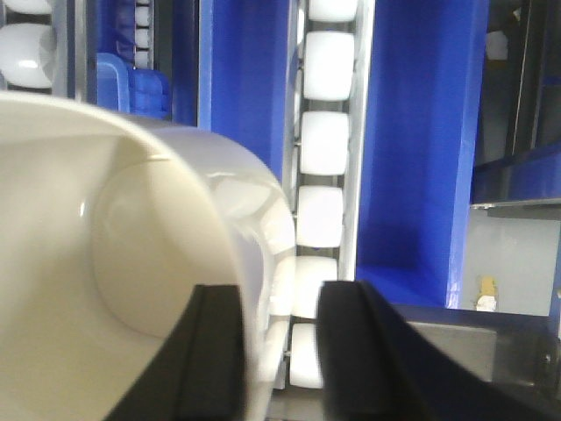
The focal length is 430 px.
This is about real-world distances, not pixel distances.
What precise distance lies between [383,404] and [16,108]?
0.103m

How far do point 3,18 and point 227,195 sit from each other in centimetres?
18.2

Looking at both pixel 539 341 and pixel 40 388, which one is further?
pixel 539 341

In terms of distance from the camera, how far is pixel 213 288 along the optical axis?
0.107 meters

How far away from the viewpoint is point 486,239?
3.388 ft

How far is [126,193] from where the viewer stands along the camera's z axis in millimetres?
181

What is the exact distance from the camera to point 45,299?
16.3 centimetres

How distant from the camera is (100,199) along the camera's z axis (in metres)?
0.179

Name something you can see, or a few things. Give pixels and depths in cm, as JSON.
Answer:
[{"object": "bin", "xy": [131, 219], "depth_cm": 18.1}]

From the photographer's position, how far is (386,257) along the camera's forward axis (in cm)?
70.6

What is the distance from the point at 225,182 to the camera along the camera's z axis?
10.3 centimetres

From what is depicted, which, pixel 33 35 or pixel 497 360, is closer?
pixel 33 35

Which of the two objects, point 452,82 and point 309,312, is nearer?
point 309,312

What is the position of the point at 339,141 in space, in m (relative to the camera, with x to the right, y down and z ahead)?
(0.027, -0.026, 0.204)

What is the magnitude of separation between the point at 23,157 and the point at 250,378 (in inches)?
4.41

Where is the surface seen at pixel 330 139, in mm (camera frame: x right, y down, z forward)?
(23, -27, 203)

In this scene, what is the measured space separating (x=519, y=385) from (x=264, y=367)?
0.201 m

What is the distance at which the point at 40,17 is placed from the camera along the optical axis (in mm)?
211
